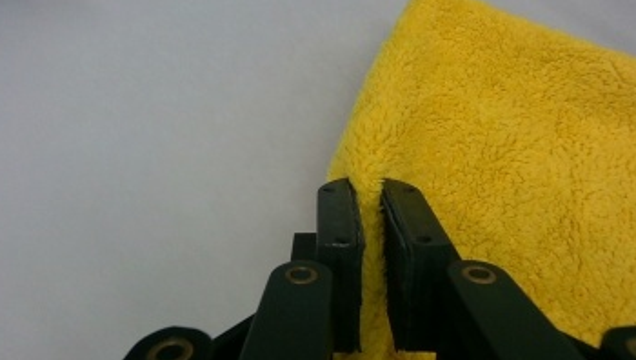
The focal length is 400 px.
Q1. Distance of the spot at (422, 333) from the lens? Round it. Spell it out.
A1. seven centimetres

Q2. What depth would a depth sensor at the camera report for the spot at (556, 79)? Round it. Spell it out.
A2. twelve centimetres

Q3. Please determine whether the spot at (6, 6) is closer to the camera than the spot at (555, 46). Answer yes or no.
A3. no

